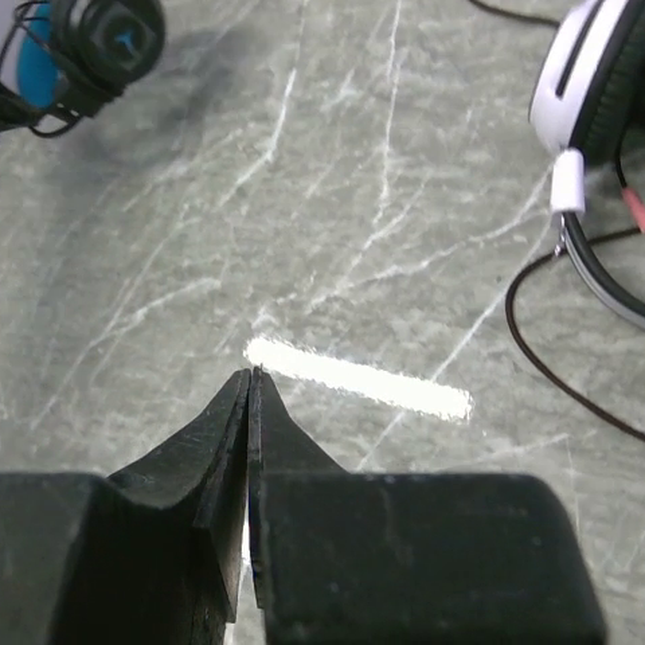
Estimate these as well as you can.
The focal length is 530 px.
Query: If the picture loses rows of pixels from its bottom, does the marble outlast the white headphones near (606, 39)?
Result: no
Query: Between the marble and the white headphones, which would max() with key set to pixel x return, the white headphones or the marble?
Result: the white headphones
Query: To make space for a caption beside the white headphones, away from the marble, should the image be padded on the right or left edge?
Result: right
